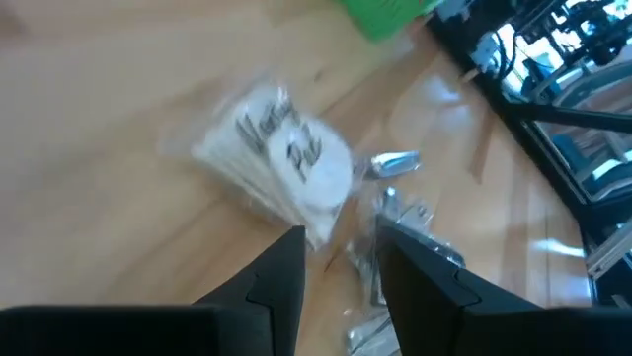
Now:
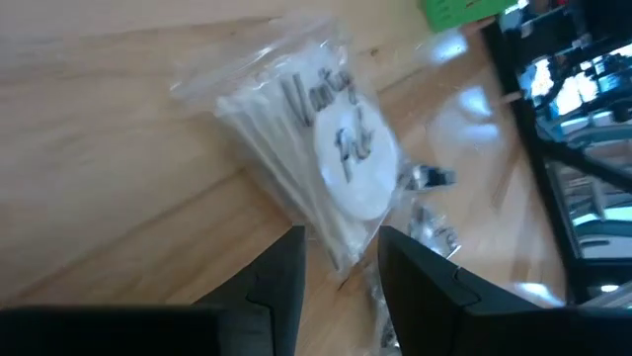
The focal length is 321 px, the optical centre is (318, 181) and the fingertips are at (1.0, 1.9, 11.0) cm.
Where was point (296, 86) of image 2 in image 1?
[249, 123]
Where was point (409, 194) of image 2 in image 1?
[373, 182]
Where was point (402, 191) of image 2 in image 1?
[361, 180]
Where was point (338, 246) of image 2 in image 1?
[310, 233]
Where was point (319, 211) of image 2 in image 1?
[288, 209]
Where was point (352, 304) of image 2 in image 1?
[341, 279]
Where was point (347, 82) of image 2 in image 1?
[289, 110]
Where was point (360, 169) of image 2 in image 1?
[314, 170]
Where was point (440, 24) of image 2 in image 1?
[378, 35]
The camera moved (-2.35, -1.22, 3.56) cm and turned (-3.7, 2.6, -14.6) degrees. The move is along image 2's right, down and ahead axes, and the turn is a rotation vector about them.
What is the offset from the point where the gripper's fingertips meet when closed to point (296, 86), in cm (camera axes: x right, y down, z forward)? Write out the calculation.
In image 1: (249, 123)
Lens distortion: small
Corrected for the turn = (249, 123) rotated by (3.7, -2.6, 14.6) degrees = (253, 83)
Shift in x = 253 - 296 = -43 px
Pixels from centre = 253 - 318 = -65 px
Depth = (focal length · move right - pixels from centre · move ahead) / shift = (321 · (-2.35) - (-65) · 3.56) / (-43) = (-754.35 - (-231.4)) / (-43) = -522.95 / (-43) = 12.2 cm
Right of the camera = (x - centre x) · depth / focal length = (296 - 318) · 12.2 / 321 = -0.8 cm
Down from the camera = (y - centre y) · depth / focal length = (86 - 181) · 12.2 / 321 = -3.6 cm
From the fingertips = (right, down, depth) - fingertips = (-0.8, -3.6, 12.2) - (1.0, 1.9, 11.0) = (-1.8, -5.5, 1.2) cm
Would closing now pinch that exact spot? no
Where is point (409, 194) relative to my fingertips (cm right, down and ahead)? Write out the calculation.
In image 1: (373, 182)
Lens distortion: small
Corrected for the turn = (373, 182) rotated by (3.7, -2.6, 14.6) degrees = (359, 173)
Shift in x = 359 - 409 = -50 px
Pixels from centre = 359 - 318 = 41 px
Depth = (focal length · move right - pixels from centre · move ahead) / shift = (321 · (-2.35) - 41 · 3.56) / (-50) = (-754.35 - 145.96) / (-50) = -900.31 / (-50) = 18.0 cm
Right of the camera = (x - centre x) · depth / focal length = (409 - 318) · 18.0 / 321 = 5.1 cm
Down from the camera = (y - centre y) · depth / focal length = (194 - 181) · 18.0 / 321 = 0.7 cm
From the fingertips = (right, down, depth) - fingertips = (5.1, 0.7, 18.0) - (1.0, 1.9, 11.0) = (4.1, -1.2, 7.0) cm
Would closing now pinch that exact spot? no
